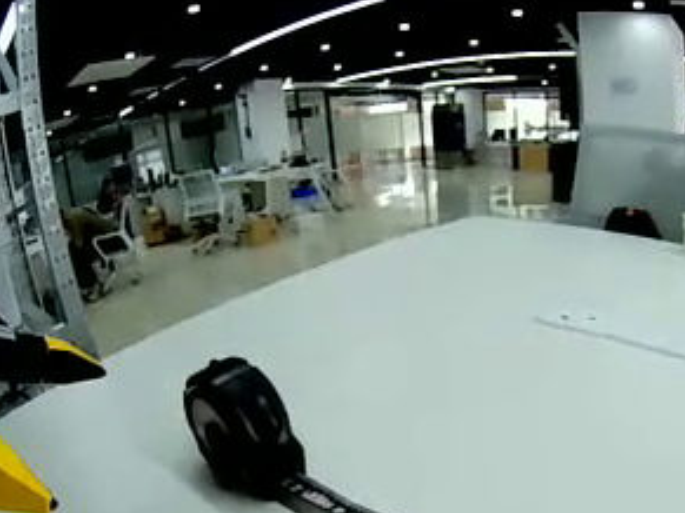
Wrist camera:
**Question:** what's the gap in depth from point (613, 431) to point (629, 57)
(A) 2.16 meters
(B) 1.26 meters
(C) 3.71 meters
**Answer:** (C) 3.71 meters

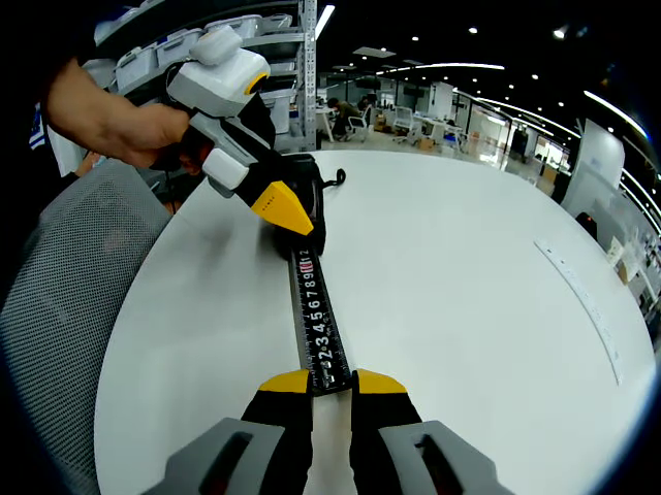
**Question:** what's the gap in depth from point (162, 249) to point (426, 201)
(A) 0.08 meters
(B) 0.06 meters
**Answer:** (A) 0.08 meters

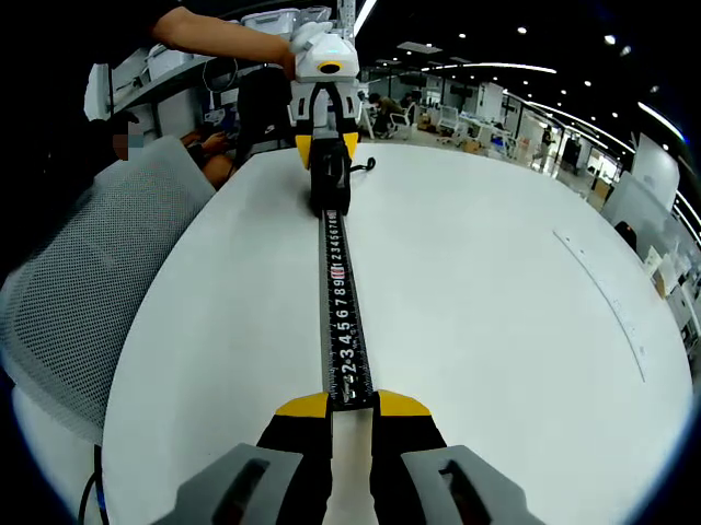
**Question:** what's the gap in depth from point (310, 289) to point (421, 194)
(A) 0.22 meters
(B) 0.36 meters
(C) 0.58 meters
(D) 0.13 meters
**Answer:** (D) 0.13 meters

